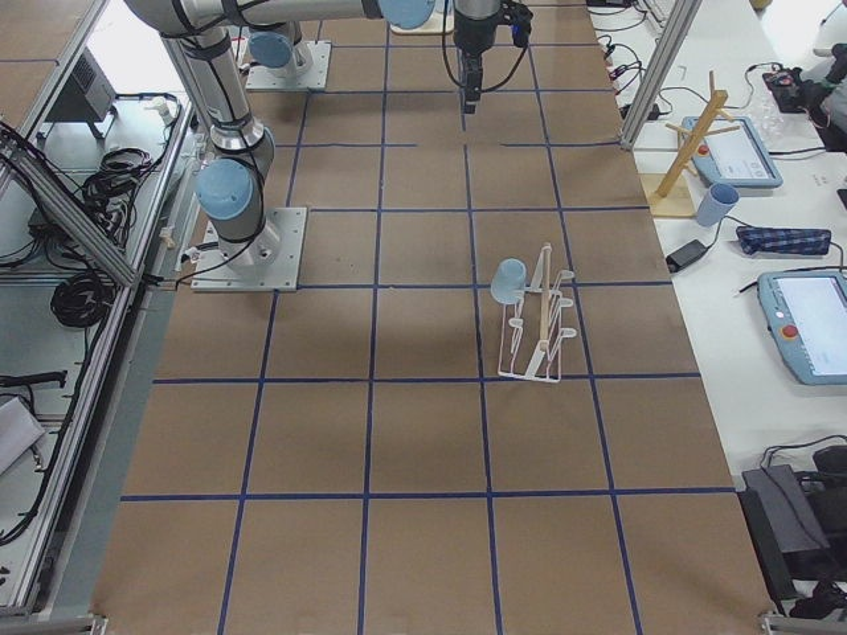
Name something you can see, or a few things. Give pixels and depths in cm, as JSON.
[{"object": "black cable bundle", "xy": [81, 299], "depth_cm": 199.4}, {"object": "dark blue pencil case", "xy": [752, 241], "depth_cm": 130.4}, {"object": "blue cup on desk", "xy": [720, 197], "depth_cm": 131.0}, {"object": "white wire cup rack", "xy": [531, 326], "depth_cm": 111.6}, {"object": "wooden mug tree stand", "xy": [672, 192], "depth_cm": 140.0}, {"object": "grey control box", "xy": [88, 95], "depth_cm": 219.6}]
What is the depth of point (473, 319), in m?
1.135
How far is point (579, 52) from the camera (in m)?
1.636
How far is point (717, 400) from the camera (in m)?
1.116
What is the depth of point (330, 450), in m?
0.988
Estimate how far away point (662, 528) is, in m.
0.913
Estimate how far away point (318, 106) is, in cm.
150.8
